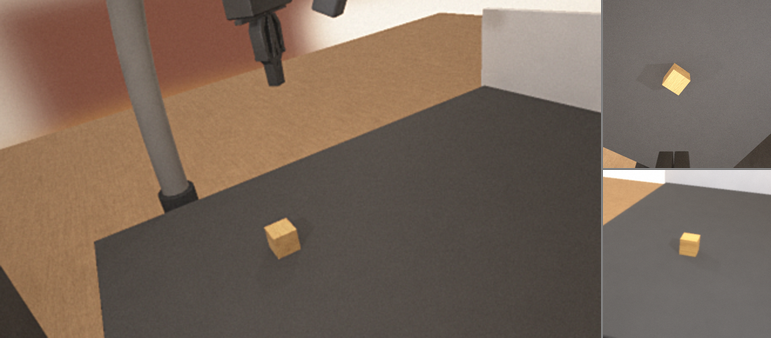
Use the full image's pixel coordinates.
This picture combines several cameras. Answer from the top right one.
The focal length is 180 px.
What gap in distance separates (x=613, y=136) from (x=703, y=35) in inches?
14.62

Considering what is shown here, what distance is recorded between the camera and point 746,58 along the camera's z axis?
1.400ft

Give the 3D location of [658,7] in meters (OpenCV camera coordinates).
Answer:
(-0.060, -0.159, 0.376)

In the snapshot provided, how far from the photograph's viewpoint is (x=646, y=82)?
0.45m

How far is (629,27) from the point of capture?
392 millimetres

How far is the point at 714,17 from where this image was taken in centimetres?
38.7

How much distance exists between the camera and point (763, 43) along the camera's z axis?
41.2cm

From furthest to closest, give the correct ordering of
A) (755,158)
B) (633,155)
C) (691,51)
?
(755,158) → (633,155) → (691,51)

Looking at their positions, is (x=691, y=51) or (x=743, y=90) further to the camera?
(x=743, y=90)

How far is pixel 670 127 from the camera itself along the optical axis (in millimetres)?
505

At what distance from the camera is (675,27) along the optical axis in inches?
15.48

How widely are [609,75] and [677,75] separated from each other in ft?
0.56

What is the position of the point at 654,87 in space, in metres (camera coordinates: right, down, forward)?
(-0.083, 0.009, 0.452)

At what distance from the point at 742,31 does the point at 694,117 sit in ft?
0.83

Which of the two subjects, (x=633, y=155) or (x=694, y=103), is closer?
(x=694, y=103)

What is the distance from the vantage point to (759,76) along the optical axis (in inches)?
17.60

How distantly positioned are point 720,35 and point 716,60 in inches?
2.32
